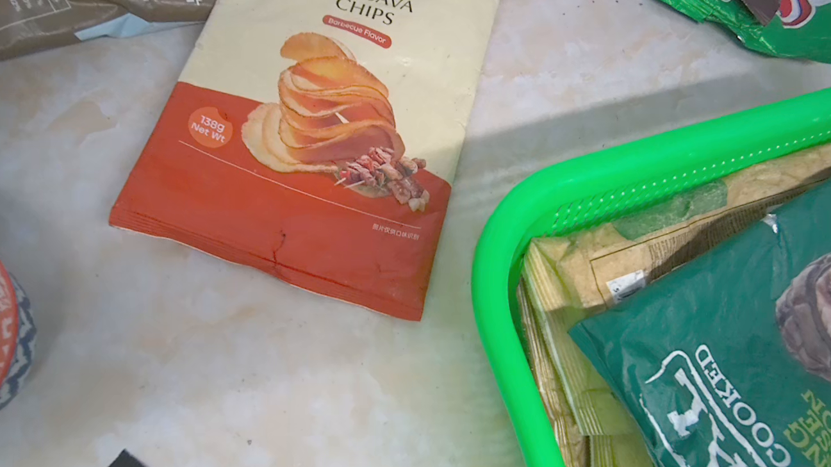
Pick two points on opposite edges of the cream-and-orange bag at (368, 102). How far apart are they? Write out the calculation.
True size ≈ 18.8 cm
Edge pixels: (196, 45), (464, 134)
Size in pixels = √((464 − 196)² + (134 − 45)²) = 282 px
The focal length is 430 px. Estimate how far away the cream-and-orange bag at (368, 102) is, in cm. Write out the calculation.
Depth = focal length × true size ÷ size in pixels = 430 × 18.8 ÷ 282 = 28.7 cm
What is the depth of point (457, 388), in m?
0.28
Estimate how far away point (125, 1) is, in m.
0.28
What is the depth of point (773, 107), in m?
0.24
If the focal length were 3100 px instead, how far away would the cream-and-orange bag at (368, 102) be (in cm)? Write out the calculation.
Depth = focal length × true size ÷ size in pixels = 3100 × 18.8 ÷ 282 = 206.7 cm
